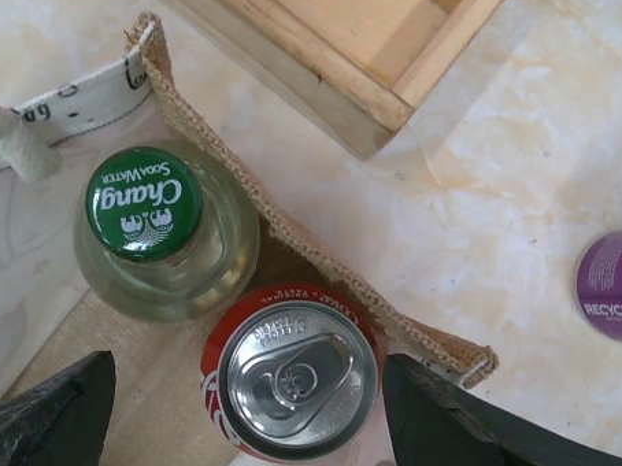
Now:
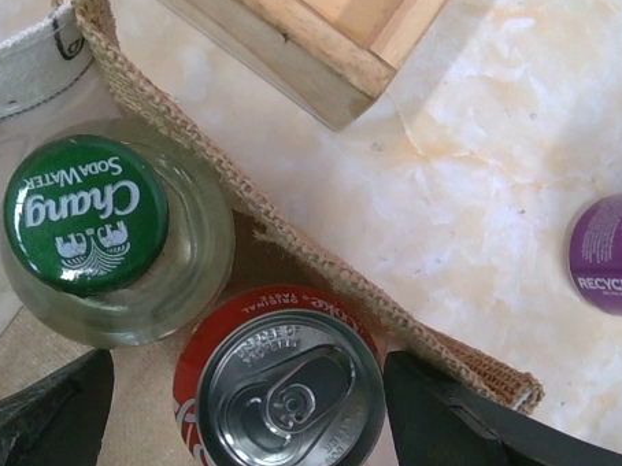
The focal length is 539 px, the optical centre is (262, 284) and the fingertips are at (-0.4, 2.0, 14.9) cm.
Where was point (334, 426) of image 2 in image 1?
[333, 402]
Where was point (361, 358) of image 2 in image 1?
[358, 347]
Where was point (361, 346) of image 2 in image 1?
[359, 336]
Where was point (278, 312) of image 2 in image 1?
[290, 302]
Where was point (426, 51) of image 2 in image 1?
[449, 93]
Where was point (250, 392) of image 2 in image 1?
[262, 368]
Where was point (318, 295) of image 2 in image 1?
[326, 292]
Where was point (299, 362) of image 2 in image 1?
[305, 345]
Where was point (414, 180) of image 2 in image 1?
[433, 207]
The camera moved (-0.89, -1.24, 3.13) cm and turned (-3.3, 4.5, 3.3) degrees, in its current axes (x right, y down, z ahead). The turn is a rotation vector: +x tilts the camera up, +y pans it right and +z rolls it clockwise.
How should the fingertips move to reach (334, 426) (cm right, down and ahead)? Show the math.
Match in image 1: (333, 402)
Lens distortion: small
Corrected for the turn = (333, 402) rotated by (3.3, -4.5, -3.3) degrees = (295, 366)
Parallax in y = 366 - 426 = -60 px
Pixels from centre = 366 - 284 = 82 px
Depth = (focal length * move down - pixels from centre * move ahead) / parallax = (539 * (-1.24) - 82 * 3.13) / (-60) = (-668.36 - 256.66) / (-60) = -925.02 / (-60) = 15.4 cm
Right of the camera = (x - centre x) * depth / focal length = (334 - 262) * 15.4 / 539 = 2.1 cm
Down from the camera = (y - centre y) * depth / focal length = (426 - 284) * 15.4 / 539 = 4.1 cm
From the fingertips = (right, down, depth) - fingertips = (2.1, 4.1, 15.4) - (-0.4, 2.0, 14.9) = (2.5, 2.1, 0.5) cm
If I closed now, would that point be between the fingertips? maybe
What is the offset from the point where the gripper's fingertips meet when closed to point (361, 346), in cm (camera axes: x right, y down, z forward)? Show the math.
Match in image 1: (359, 336)
Lens distortion: small
Corrected for the turn = (359, 336) rotated by (3.3, -4.5, -3.3) degrees = (317, 300)
Parallax in y = 300 - 346 = -46 px
Pixels from centre = 300 - 284 = 16 px
Depth = (focal length * move down - pixels from centre * move ahead) / parallax = (539 * (-1.24) - 16 * 3.13) / (-46) = (-668.36 - 50.08) / (-46) = -718.44 / (-46) = 15.6 cm
Right of the camera = (x - centre x) * depth / focal length = (361 - 262) * 15.6 / 539 = 2.9 cm
Down from the camera = (y - centre y) * depth / focal length = (346 - 284) * 15.6 / 539 = 1.8 cm
From the fingertips = (right, down, depth) - fingertips = (2.9, 1.8, 15.6) - (-0.4, 2.0, 14.9) = (3.3, -0.2, 0.7) cm
If I closed now, would that point be between the fingertips? maybe
